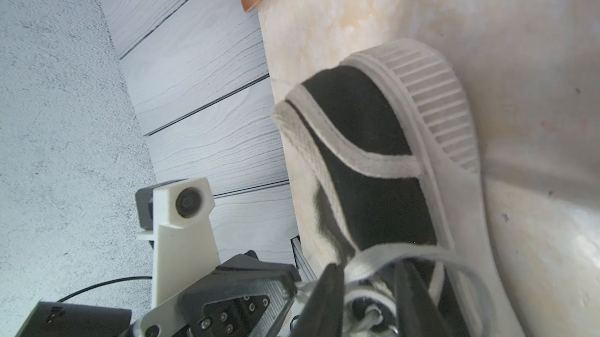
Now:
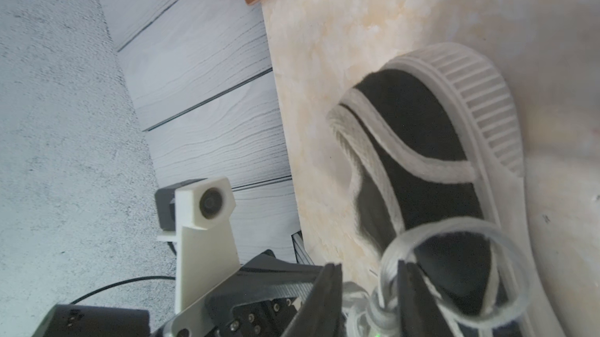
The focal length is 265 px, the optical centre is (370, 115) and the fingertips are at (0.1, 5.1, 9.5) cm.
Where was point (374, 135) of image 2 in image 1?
[315, 130]
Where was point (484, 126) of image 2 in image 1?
[431, 120]
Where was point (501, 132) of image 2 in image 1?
[451, 127]
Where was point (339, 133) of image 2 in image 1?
[282, 129]
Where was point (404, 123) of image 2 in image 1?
[346, 118]
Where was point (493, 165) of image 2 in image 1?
[441, 160]
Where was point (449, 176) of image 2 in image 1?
[390, 171]
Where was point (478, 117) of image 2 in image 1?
[425, 112]
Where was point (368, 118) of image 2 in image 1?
[310, 113]
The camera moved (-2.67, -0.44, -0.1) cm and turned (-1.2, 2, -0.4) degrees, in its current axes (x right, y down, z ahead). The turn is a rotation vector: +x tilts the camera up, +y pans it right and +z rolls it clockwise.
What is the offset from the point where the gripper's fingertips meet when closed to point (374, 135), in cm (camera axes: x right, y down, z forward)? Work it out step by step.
In image 1: (315, 130)
Lens distortion: small
Corrected for the turn = (315, 130) rotated by (1.2, -2, 0.4) degrees = (305, 124)
Shift in x = 305 − 374 = -69 px
Pixels from centre = 305 − 370 = -65 px
Depth = (focal length × move right − pixels from centre × move ahead) ÷ shift = (265 × (-2.67) − (-65) × (-0.1)) ÷ (-69) = (-707.55 − 6.5) ÷ (-69) = -714.05 ÷ (-69) = 10.3 cm
Right of the camera = (x − centre x) × depth ÷ focal length = (374 − 370) × 10.3 ÷ 265 = 0.2 cm
Down from the camera = (y − centre y) × depth ÷ focal length = (135 − 115) × 10.3 ÷ 265 = 0.8 cm
Offset = (right, down, depth) − fingertips = (0.2, 0.8, 10.3) − (0.1, 5.1, 9.5) = (0.1, -4.3, 0.8) cm
Would the fingertips close on that exact spot? no
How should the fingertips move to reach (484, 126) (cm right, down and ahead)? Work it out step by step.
In image 1: (431, 120)
Lens distortion: small
Corrected for the turn = (431, 120) rotated by (1.2, -2, 0.4) degrees = (421, 115)
Shift in x = 421 − 484 = -63 px
Pixels from centre = 421 − 370 = 51 px
Depth = (focal length × move right − pixels from centre × move ahead) ÷ shift = (265 × (-2.67) − 51 × (-0.1)) ÷ (-63) = (-707.55 − (-5.1)) ÷ (-63) = -702.45 ÷ (-63) = 11.2 cm
Right of the camera = (x − centre x) × depth ÷ focal length = (484 − 370) × 11.2 ÷ 265 = 4.8 cm
Down from the camera = (y − centre y) × depth ÷ focal length = (126 − 115) × 11.2 ÷ 265 = 0.5 cm
Offset = (right, down, depth) − fingertips = (4.8, 0.5, 11.2) − (0.1, 5.1, 9.5) = (4.7, -4.6, 1.7) cm
Would the fingertips close on that exact spot? no
